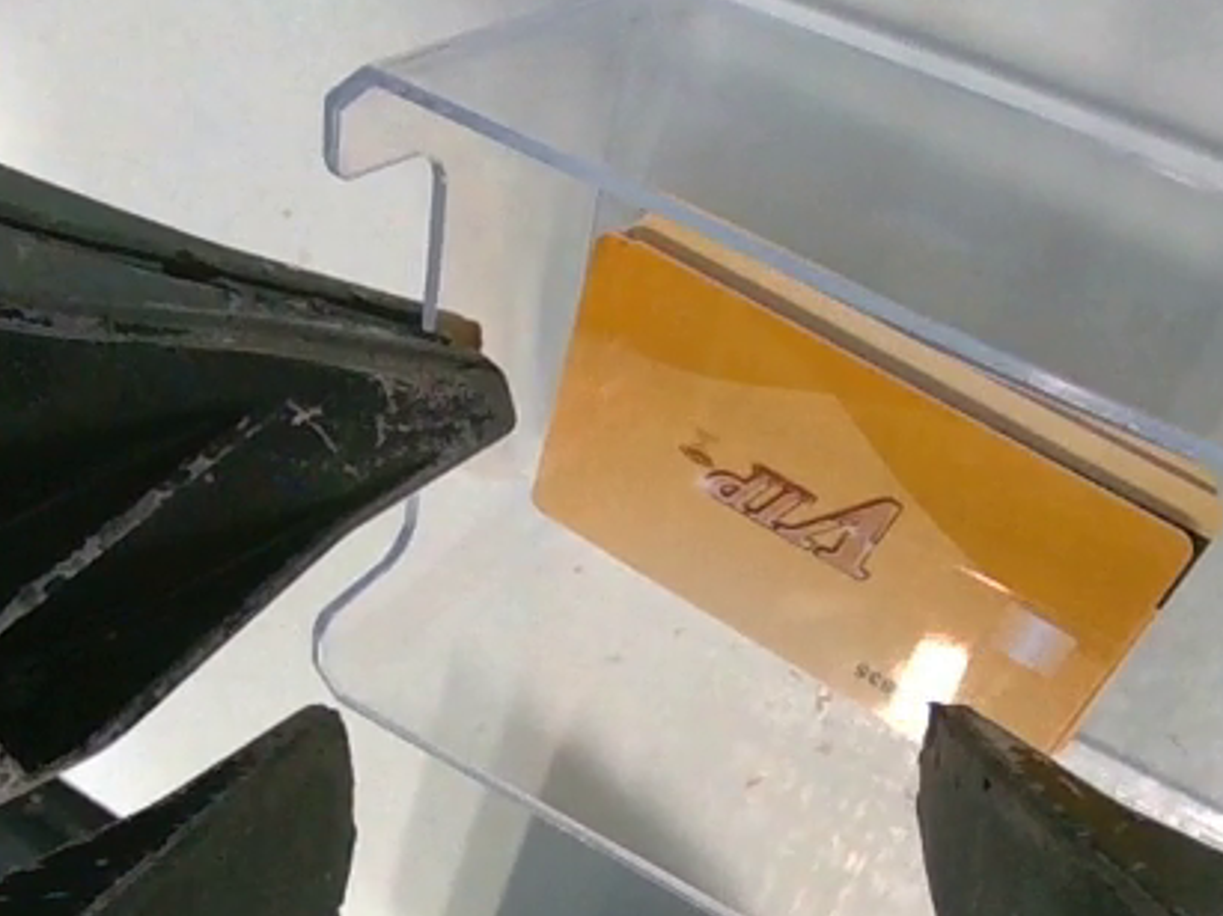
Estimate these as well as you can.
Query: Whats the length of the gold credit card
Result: About 8.9 cm, I think.
